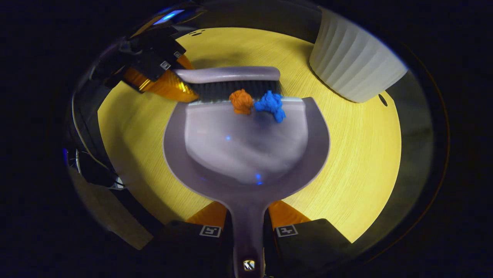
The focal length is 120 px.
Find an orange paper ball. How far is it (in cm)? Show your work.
Location: (241, 101)
Edge pixels: (233, 106), (253, 98)
Size in the image = sqrt((253 - 233)^2 + (106 - 98)^2) = 22 px
Physical size ≈ 3.0 cm
Distance from the camera = focal length * physical size / size in the image = 120 * 3.0 / 22 = 16.4 cm
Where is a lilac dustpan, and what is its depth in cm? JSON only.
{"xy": [246, 143], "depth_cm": 17.4}
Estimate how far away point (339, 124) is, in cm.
17.2
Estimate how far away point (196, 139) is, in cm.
17.5
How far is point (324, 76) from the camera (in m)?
0.18
